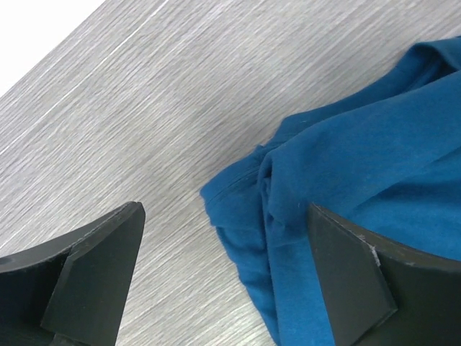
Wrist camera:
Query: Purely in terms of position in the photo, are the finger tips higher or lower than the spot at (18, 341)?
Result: higher
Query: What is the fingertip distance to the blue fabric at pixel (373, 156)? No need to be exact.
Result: 8 centimetres
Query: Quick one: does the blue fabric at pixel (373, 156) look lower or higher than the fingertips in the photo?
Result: higher
